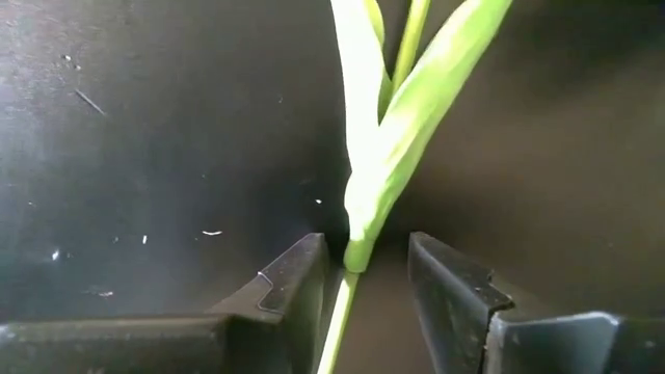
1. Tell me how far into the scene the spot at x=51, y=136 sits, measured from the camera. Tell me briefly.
Its depth is about 0.11 metres.
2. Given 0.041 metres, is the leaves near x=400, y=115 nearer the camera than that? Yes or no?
No
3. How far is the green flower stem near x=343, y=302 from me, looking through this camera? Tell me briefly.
Somewhere near 0.11 metres.
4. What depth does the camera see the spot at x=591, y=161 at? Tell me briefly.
0.11 metres.
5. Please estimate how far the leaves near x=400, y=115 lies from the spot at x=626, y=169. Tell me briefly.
I'd say 0.08 metres.
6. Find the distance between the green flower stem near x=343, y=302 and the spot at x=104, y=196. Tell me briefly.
About 0.09 metres.
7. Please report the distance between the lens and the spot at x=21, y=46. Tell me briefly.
0.10 metres or so.
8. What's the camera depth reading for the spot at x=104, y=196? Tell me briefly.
I'd say 0.11 metres.
